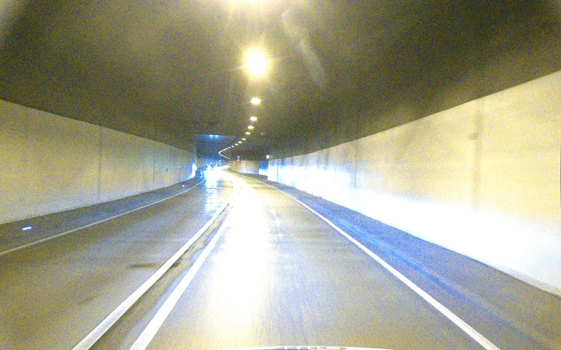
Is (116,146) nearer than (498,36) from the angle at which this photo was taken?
No

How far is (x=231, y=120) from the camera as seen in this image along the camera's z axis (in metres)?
34.9

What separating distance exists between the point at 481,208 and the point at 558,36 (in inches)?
117

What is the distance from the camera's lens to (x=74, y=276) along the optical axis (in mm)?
7107

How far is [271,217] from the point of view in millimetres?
15406

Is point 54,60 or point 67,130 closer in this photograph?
point 54,60

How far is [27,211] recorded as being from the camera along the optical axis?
1179cm

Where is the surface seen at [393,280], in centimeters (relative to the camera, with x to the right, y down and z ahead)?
(155, 148, 674)

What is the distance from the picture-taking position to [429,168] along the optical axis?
10.4 meters

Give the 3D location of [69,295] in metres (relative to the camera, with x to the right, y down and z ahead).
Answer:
(-2.71, 1.48, 5.92)

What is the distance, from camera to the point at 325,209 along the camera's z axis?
61.1 ft

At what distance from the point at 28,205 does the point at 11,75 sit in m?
3.09

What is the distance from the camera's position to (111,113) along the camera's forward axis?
726 inches

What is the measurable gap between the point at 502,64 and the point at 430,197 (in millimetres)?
3652

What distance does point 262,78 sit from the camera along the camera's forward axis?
18255 mm

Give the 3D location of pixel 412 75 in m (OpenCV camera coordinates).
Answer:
(3.18, -2.32, 11.78)

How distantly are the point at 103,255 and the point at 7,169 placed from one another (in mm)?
4230

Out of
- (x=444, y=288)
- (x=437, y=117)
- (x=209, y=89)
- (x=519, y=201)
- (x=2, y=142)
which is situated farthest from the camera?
(x=209, y=89)

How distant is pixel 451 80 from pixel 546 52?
10.4ft

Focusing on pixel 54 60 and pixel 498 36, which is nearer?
pixel 498 36

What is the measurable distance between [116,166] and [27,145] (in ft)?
24.9

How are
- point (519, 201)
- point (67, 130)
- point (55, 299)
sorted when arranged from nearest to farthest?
point (55, 299) → point (519, 201) → point (67, 130)

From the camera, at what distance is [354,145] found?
18663mm
